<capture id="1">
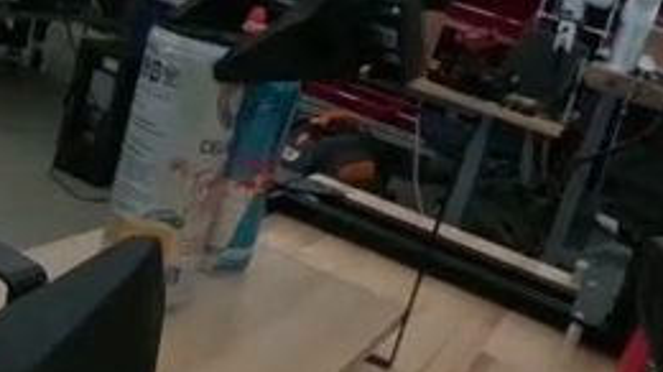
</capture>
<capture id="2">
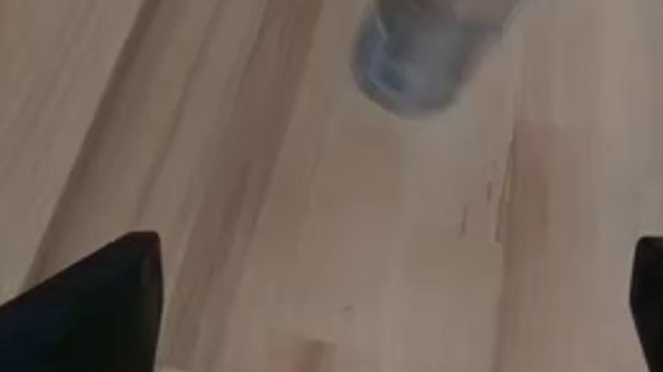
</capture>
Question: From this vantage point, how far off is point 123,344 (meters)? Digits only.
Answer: 0.09

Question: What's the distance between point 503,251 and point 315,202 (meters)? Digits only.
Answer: 0.09

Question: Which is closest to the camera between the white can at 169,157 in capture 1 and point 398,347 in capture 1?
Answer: white can at 169,157 in capture 1

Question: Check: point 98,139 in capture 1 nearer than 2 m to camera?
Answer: no

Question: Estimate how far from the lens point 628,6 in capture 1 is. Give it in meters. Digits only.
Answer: 2.63

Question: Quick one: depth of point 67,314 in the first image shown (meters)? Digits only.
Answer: 0.08

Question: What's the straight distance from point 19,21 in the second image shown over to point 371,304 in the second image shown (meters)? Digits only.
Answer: 0.19

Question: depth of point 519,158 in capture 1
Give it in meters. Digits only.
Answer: 3.48

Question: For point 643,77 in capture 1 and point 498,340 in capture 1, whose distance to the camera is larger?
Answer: point 643,77 in capture 1

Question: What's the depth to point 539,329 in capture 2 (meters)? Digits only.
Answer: 0.37

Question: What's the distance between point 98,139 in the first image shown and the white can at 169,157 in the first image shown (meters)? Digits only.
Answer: 3.01

